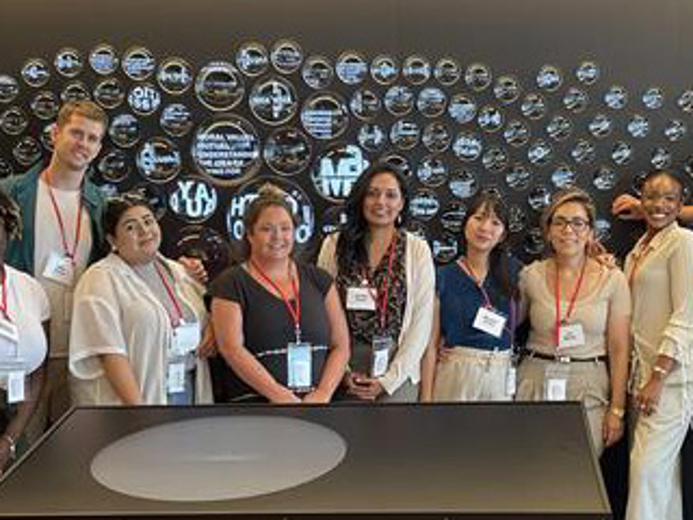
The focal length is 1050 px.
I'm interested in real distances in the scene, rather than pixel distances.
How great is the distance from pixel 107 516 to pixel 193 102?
337 cm

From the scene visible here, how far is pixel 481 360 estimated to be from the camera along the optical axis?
3.50 m

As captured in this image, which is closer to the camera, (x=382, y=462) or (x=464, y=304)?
(x=382, y=462)

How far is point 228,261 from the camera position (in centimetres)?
416

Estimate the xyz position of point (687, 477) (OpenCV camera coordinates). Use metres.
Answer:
(1.21, 0.77, 3.67)

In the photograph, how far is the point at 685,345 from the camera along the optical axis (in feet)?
11.2

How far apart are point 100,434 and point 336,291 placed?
2378 millimetres

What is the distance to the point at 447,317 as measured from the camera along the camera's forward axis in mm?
3592

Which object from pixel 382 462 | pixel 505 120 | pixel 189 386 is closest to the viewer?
pixel 382 462

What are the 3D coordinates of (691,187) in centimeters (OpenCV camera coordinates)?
(135, -28, 405)

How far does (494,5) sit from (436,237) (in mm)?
924

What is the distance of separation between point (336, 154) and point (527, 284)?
97cm

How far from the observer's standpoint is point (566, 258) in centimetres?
354

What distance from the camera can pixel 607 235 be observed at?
408 cm

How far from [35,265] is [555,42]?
2090 mm

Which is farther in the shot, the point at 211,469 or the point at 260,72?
the point at 260,72

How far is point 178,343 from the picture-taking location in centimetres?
334

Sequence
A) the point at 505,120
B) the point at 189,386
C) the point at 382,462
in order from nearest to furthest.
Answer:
the point at 382,462, the point at 189,386, the point at 505,120

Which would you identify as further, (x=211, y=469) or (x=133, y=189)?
(x=133, y=189)

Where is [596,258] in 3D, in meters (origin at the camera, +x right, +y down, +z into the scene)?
(0.86, 0.00, 3.57)

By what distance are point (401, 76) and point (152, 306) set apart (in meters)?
1.41

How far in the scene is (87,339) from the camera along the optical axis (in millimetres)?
3269

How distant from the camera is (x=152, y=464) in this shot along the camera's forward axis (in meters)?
0.99
